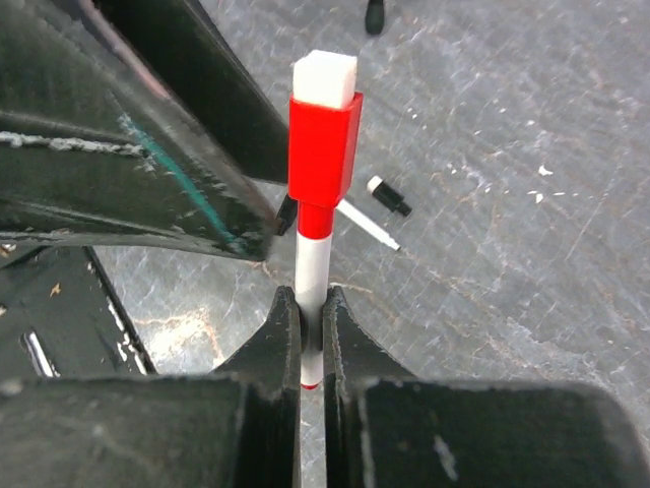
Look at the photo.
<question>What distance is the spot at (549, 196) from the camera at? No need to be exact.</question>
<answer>14 in</answer>
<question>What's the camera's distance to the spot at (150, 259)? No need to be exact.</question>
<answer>14 in</answer>
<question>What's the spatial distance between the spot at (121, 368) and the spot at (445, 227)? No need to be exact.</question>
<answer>11 in</answer>
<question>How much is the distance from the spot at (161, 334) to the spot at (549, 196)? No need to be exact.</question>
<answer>13 in</answer>
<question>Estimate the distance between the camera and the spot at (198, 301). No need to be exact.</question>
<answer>13 in</answer>
